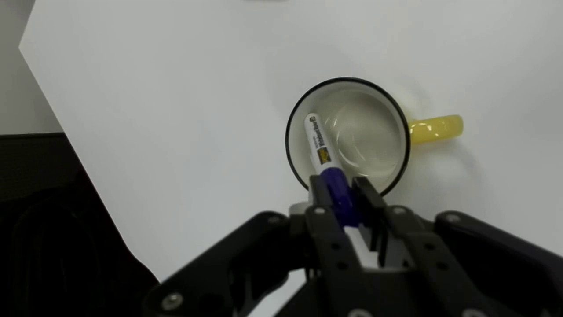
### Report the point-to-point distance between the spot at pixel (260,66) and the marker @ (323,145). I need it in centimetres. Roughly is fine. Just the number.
20

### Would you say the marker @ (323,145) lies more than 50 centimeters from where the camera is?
no

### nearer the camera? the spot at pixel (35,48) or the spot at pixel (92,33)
spot at pixel (92,33)

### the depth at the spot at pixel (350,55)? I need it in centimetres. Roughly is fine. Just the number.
32

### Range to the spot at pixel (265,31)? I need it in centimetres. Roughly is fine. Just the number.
36

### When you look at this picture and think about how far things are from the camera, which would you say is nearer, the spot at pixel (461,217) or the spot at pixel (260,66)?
spot at pixel (461,217)

